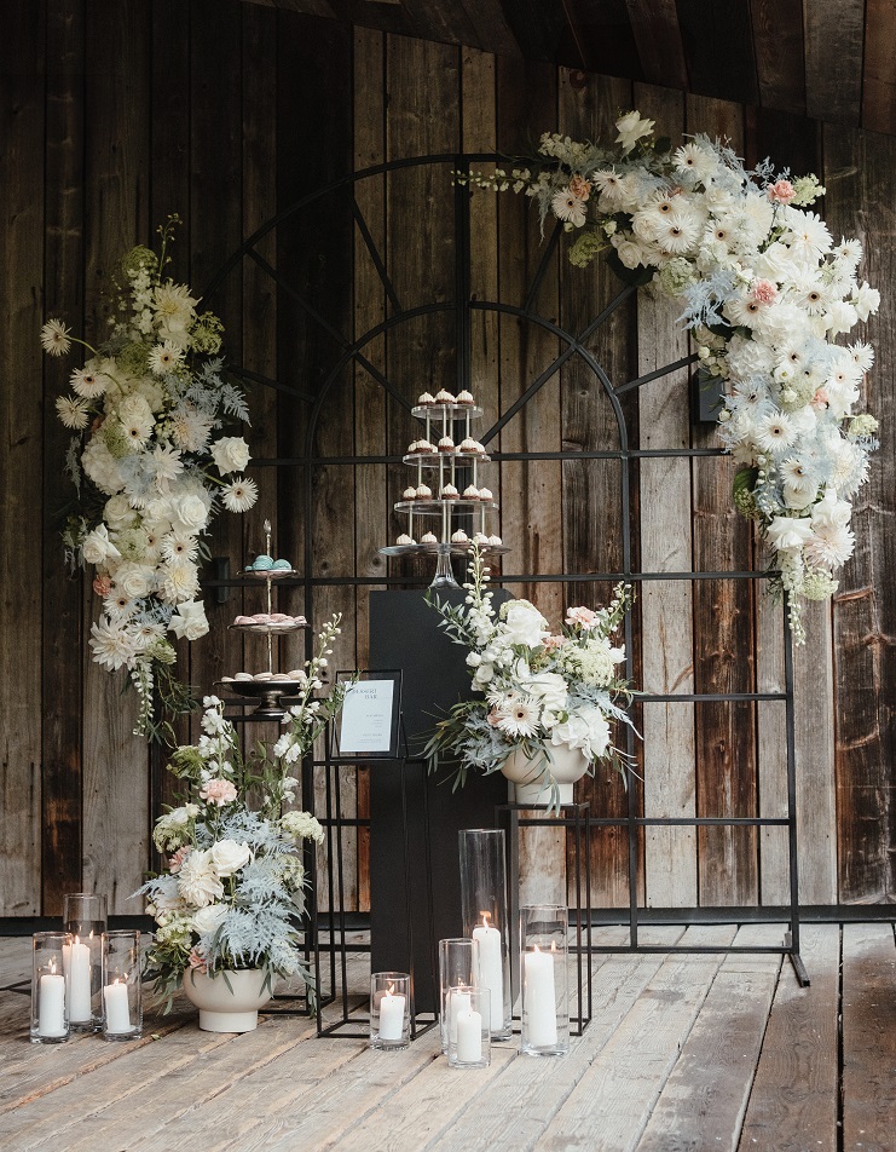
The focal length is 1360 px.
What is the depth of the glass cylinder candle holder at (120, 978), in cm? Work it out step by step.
Edge pixels: (122, 930), (122, 1040)
Real size ≈ 26.1 cm
Size in pixels = 1040 − 930 = 110 px
Distance = focal length × real size / size in pixels = 1360 × 26.1 / 110 = 322.7 cm
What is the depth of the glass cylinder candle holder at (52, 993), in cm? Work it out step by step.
Edge pixels: (50, 931), (49, 1042)
Real size ≈ 26.1 cm
Size in pixels = √((50 − 49)² + (1042 − 931)²) = 111 px
Distance = focal length × real size / size in pixels = 1360 × 26.1 / 111 = 319.8 cm
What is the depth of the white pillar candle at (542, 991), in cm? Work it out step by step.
Edge pixels: (537, 946), (542, 1048)
Real size ≈ 21.9 cm
Size in pixels = √((542 − 537)² + (1048 − 946)²) = 102 px
Distance = focal length × real size / size in pixels = 1360 × 21.9 / 102 = 292.0 cm
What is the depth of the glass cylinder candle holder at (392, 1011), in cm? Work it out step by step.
Edge pixels: (390, 972), (390, 1049)
Real size ≈ 17.5 cm
Size in pixels = 1049 − 972 = 77 px
Distance = focal length × real size / size in pixels = 1360 × 17.5 / 77 = 309.1 cm
